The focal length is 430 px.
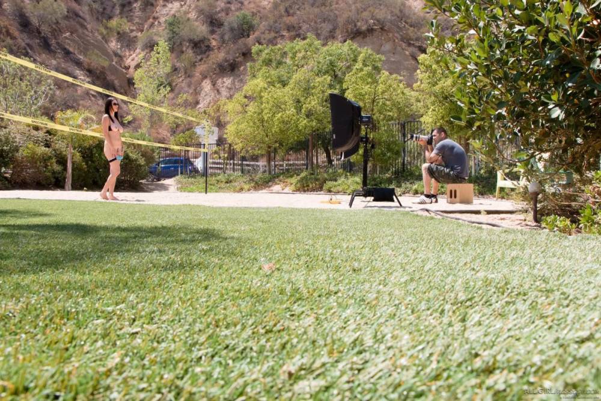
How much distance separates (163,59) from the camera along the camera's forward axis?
110 ft

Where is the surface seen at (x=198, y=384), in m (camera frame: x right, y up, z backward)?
(-0.21, -0.39, -0.89)

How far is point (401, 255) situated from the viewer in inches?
92.6

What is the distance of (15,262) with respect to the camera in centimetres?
209

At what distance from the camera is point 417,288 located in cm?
161

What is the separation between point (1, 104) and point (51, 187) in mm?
12221

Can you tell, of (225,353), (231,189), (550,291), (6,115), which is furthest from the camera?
(231,189)

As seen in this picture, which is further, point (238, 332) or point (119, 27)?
point (119, 27)

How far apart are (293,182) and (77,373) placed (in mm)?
16907

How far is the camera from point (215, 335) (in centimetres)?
116

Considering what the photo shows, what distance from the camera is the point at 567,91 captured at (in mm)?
3041

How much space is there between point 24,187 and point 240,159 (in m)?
11.9

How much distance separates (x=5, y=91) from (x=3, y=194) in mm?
19755

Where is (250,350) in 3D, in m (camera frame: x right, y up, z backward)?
(-0.13, -0.38, -1.07)

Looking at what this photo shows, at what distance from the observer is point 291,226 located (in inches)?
150

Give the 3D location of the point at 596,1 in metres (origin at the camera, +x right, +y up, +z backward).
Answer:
(1.87, 1.26, -2.69)

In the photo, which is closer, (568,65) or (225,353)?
(225,353)

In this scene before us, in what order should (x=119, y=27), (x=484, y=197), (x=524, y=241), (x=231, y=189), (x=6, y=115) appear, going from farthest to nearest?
1. (x=119, y=27)
2. (x=231, y=189)
3. (x=484, y=197)
4. (x=6, y=115)
5. (x=524, y=241)

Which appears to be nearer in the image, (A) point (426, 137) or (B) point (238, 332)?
(B) point (238, 332)

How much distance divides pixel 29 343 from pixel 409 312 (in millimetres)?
1069

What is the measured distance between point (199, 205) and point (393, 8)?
35385 millimetres

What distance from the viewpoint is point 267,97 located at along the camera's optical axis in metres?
19.3

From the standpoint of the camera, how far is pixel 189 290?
5.25ft
